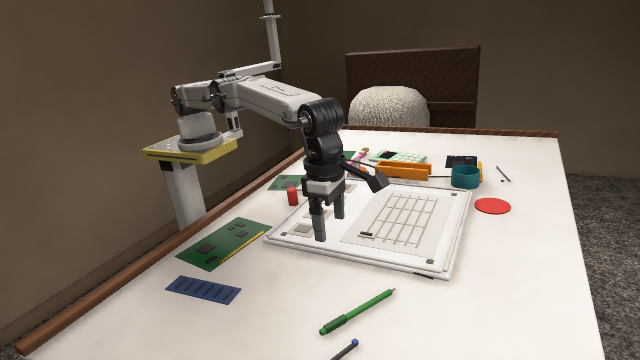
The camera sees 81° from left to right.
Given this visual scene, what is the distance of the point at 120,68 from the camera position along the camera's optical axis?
227.3 centimetres

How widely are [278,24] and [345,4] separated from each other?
71.9cm

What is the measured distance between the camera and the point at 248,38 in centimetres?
331.0

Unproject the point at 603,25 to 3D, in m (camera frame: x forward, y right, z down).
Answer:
(2.532, 1.927, -1.050)

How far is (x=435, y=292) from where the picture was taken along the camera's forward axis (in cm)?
85.3

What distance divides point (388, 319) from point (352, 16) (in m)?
3.01

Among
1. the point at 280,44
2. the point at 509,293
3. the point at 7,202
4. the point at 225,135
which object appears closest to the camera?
the point at 509,293

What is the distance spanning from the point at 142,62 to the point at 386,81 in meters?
1.59

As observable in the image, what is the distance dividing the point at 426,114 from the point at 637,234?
1.40 m

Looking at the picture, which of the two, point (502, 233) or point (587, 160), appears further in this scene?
point (587, 160)

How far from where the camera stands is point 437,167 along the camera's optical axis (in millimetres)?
1508

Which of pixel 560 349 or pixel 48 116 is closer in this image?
pixel 560 349

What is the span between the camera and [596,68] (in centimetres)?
264.2

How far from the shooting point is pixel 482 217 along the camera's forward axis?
1127 millimetres

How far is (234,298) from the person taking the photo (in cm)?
90.4

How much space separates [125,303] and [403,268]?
2.286 feet

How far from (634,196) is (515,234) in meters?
2.24

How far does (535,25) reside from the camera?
106.29 inches

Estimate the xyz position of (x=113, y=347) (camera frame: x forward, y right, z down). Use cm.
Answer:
(79.8, -44.3, 35.9)

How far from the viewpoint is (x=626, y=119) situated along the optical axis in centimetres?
268.2

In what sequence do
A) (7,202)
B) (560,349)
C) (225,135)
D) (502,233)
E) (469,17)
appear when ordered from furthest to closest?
1. (469,17)
2. (7,202)
3. (225,135)
4. (502,233)
5. (560,349)

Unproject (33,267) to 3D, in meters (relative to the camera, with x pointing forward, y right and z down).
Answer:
(1.952, -1.502, 0.459)

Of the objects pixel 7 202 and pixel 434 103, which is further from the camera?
pixel 434 103
